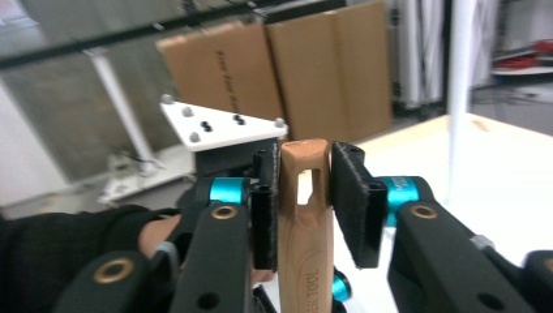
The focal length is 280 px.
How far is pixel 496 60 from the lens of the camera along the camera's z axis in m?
2.392

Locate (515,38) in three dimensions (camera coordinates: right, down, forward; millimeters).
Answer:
(2124, -1043, 2500)

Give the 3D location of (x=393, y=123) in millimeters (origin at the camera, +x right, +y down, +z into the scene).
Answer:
(839, -235, 2033)

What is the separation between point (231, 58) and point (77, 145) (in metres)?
1.434

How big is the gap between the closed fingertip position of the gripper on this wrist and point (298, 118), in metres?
1.645

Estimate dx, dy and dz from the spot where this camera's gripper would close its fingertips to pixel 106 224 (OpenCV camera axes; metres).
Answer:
(-0.185, 0.065, 0.179)

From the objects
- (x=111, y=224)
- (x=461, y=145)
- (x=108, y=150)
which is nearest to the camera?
(x=111, y=224)

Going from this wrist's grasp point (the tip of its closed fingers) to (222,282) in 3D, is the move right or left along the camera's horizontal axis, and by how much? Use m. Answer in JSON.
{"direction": "left", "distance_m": 0.018}

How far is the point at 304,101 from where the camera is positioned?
171.5 centimetres

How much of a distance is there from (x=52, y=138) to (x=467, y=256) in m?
2.619

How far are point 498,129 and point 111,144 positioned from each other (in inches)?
92.31

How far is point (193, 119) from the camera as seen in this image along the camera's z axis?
180 millimetres

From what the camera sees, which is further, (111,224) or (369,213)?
(111,224)

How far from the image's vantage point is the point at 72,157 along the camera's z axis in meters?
2.142

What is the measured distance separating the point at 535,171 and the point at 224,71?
1444 millimetres

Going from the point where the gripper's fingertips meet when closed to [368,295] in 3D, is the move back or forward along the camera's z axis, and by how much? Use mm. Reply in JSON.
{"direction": "forward", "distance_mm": 197}

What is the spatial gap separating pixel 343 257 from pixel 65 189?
2580mm

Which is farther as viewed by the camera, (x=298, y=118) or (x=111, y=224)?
(x=298, y=118)

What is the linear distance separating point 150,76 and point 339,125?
1.390 m

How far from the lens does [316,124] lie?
1793 millimetres

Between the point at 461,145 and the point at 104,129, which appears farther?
the point at 104,129

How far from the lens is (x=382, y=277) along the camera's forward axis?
1.071 feet

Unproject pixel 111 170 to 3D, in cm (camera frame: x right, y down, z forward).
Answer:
(-126.7, 11.0, 216.7)

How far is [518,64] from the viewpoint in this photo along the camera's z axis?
230.2cm

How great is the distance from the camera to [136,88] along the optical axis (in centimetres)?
204.3

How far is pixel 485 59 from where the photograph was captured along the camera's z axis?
6.630 ft

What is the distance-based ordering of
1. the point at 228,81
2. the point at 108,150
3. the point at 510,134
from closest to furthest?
1. the point at 510,134
2. the point at 228,81
3. the point at 108,150
